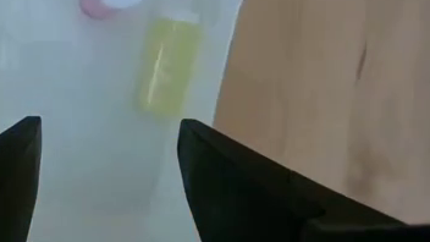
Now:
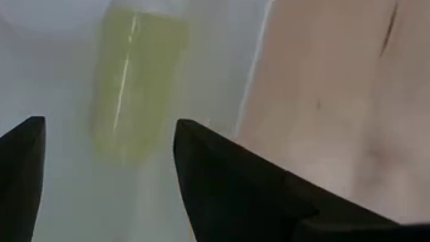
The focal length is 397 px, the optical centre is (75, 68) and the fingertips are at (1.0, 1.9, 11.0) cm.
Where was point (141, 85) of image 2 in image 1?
[171, 71]
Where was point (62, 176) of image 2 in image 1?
[112, 126]
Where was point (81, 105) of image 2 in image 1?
[128, 78]
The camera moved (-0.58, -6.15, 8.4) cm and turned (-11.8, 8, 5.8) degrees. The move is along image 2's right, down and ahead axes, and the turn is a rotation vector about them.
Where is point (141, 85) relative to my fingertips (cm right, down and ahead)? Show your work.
Same point in image 1: (171, 71)
Lens distortion: small
Corrected for the turn = (171, 71) rotated by (11.8, -8, -5.8) degrees = (111, -18)
Parallax in y = -18 - 85 = -103 px
Pixels from centre = -18 - 68 = -86 px
Depth = (focal length * move down - pixels from centre * move ahead) / parallax = (397 * (-6.15) - (-86) * 8.4) / (-103) = (-2441.55 - (-722.4)) / (-103) = -1719.15 / (-103) = 16.7 cm
Right of the camera = (x - centre x) * depth / focal length = (141 - 75) * 16.7 / 397 = 2.8 cm
Down from the camera = (y - centre y) * depth / focal length = (85 - 68) * 16.7 / 397 = 0.7 cm
From the fingertips = (right, down, depth) - fingertips = (2.8, 0.7, 16.7) - (1.0, 1.9, 11.0) = (1.8, -1.2, 5.7) cm
Between the fingers? no
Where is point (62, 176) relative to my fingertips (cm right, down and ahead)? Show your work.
Same point in image 1: (112, 126)
Lens distortion: small
Corrected for the turn = (112, 126) rotated by (11.8, -8, -5.8) degrees = (58, 43)
Parallax in y = 43 - 176 = -133 px
Pixels from centre = 43 - 68 = -25 px
Depth = (focal length * move down - pixels from centre * move ahead) / parallax = (397 * (-6.15) - (-25) * 8.4) / (-133) = (-2441.55 - (-210)) / (-133) = -2231.55 / (-133) = 16.8 cm
Right of the camera = (x - centre x) * depth / focal length = (62 - 75) * 16.8 / 397 = -0.6 cm
Down from the camera = (y - centre y) * depth / focal length = (176 - 68) * 16.8 / 397 = 4.6 cm
From the fingertips = (right, down, depth) - fingertips = (-0.6, 4.6, 16.8) - (1.0, 1.9, 11.0) = (-1.6, 2.7, 5.8) cm
Between the fingers? no
